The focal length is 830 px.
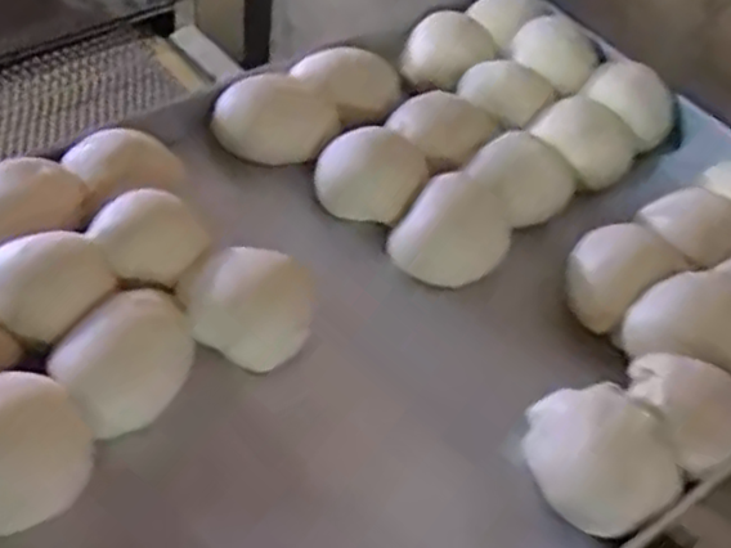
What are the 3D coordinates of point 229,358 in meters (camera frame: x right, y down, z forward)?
(-0.086, 0.053, 0.520)

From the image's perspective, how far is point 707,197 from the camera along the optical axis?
619 millimetres

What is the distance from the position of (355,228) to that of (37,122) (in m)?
0.493

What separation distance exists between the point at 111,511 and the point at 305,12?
0.810 meters

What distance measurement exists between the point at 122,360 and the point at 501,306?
0.864 ft

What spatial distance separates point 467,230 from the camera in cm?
58.6

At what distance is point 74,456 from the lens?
0.456m

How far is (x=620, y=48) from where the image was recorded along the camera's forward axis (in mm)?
732

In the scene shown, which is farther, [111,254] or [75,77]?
[75,77]

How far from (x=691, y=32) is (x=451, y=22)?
0.629 ft

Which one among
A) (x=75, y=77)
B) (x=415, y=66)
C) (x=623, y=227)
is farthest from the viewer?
(x=75, y=77)

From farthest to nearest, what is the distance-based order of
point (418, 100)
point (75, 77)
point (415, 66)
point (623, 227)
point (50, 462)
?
point (75, 77), point (415, 66), point (418, 100), point (623, 227), point (50, 462)

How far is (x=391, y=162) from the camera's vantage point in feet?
1.998

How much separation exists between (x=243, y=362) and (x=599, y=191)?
0.319 metres

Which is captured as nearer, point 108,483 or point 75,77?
point 108,483

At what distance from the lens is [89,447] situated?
0.461 meters

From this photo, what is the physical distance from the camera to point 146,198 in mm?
533

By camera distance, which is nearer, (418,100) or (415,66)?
(418,100)

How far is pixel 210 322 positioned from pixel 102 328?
6.9 cm

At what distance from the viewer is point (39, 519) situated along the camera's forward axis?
434 millimetres

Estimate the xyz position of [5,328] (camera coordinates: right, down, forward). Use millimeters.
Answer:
(-216, 33, 487)

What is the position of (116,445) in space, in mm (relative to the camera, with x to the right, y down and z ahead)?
(-141, 98, 465)

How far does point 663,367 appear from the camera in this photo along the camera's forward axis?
50.9cm
